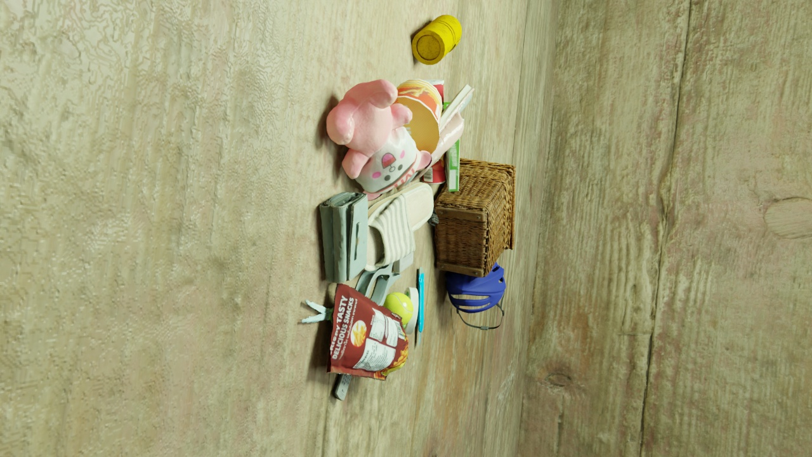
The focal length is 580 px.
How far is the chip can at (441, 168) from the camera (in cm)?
123.6
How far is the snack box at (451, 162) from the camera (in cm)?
128.5
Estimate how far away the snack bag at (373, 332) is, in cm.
96.5
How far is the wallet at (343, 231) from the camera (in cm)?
90.6
